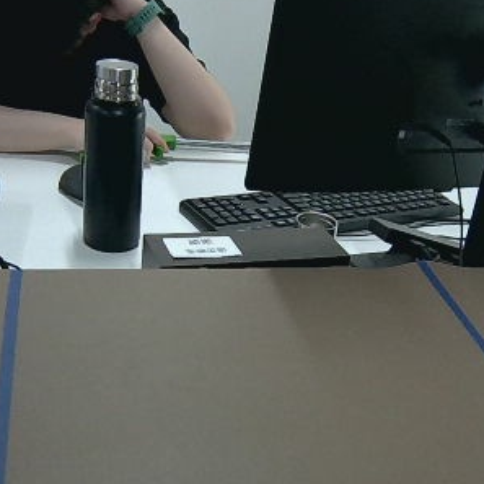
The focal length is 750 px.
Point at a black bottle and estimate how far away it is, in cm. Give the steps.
Position in the image: (114, 113)
Opposite edges: (110, 251), (116, 61)
Apparent span = sqrt((116 - 110)^2 + (251 - 61)^2) = 190 px
Actual span ≈ 23.1 cm
Depth = focal length * actual span / apparent span = 750 * 23.1 / 190 = 91.2 cm
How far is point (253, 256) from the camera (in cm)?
83.2
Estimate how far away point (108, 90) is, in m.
0.862
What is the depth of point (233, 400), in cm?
55.1
